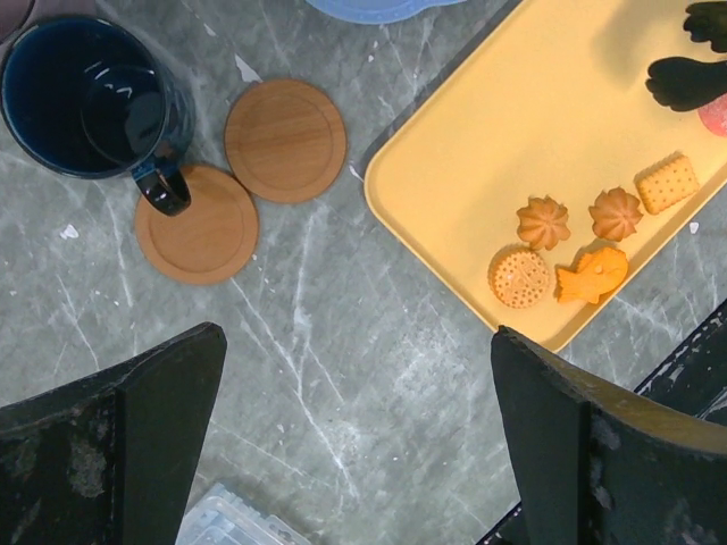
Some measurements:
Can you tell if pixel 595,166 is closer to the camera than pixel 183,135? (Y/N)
N
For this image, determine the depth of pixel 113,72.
It's about 13.5 inches away.
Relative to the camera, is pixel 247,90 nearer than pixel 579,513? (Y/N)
N
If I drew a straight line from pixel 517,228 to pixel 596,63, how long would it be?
About 5.6 inches apart.
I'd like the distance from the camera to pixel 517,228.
It's about 15.5 inches away.
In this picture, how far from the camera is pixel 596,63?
That's 14.9 inches.
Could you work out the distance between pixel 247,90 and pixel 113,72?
3.6 inches
